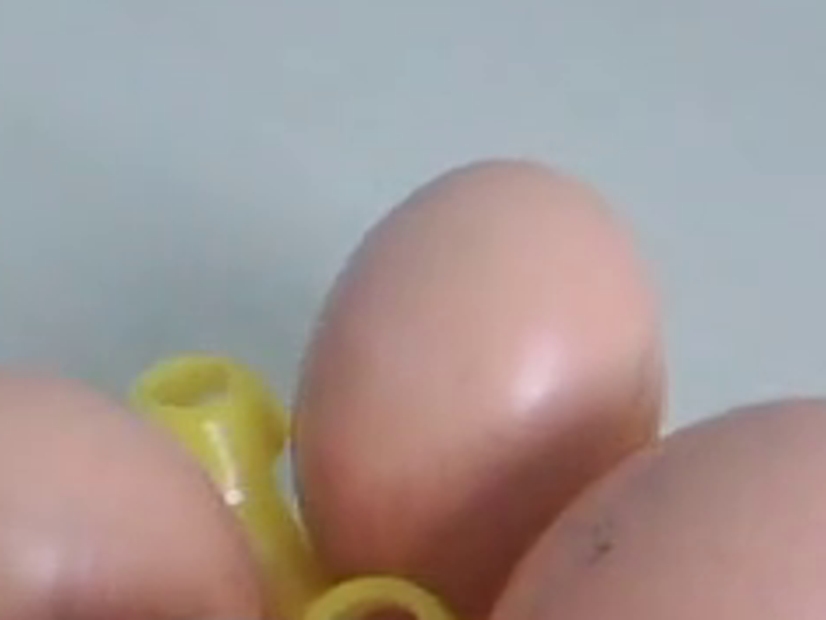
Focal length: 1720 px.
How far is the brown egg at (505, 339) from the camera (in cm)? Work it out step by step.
True size ≈ 4.9 cm
Edge pixels: (317, 536), (617, 223)
Apparent size = √((617 − 317)² + (536 − 223)²) = 434 px
Distance from the camera = focal length × true size ÷ apparent size = 1720 × 4.9 ÷ 434 = 19.4 cm
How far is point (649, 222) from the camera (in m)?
0.299
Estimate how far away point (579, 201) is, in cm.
19.5
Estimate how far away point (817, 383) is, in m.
0.269
